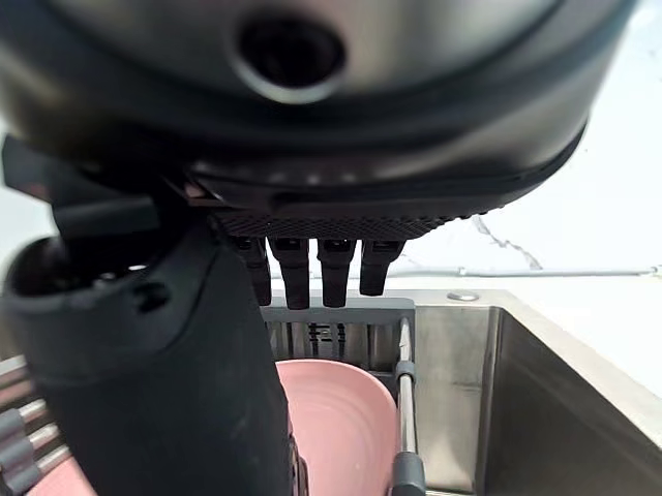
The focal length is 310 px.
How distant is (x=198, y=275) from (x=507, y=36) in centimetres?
5.8

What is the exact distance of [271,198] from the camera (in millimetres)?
62

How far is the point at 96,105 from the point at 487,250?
0.465 metres

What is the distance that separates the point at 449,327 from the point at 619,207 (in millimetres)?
288

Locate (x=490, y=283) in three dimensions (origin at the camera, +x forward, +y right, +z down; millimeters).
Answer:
(394, 206, 30)

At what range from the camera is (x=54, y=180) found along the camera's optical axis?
5.0 centimetres

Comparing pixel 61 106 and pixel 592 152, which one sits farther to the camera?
pixel 592 152

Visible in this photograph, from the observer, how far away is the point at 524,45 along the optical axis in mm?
42

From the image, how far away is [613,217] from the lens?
1.267 ft

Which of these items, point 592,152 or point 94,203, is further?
point 592,152

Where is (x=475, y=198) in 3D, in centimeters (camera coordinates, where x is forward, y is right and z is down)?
(6.3, 3.0, -1.2)

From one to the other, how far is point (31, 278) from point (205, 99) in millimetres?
39

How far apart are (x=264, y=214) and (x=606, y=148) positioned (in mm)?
476

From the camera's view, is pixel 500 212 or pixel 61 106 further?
pixel 500 212

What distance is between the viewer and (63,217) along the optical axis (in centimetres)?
5.0

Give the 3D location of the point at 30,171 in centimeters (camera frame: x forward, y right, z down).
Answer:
(5.0, -4.8, -1.4)

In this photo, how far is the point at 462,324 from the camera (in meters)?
0.299

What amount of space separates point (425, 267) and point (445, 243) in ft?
0.172

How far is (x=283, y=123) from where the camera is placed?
1.95 inches

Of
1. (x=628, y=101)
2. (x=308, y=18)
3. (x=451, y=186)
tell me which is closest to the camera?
(x=308, y=18)

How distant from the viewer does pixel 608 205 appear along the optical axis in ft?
1.263

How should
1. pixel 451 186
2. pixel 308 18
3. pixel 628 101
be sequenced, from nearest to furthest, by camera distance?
pixel 308 18
pixel 451 186
pixel 628 101

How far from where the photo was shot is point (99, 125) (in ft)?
0.156
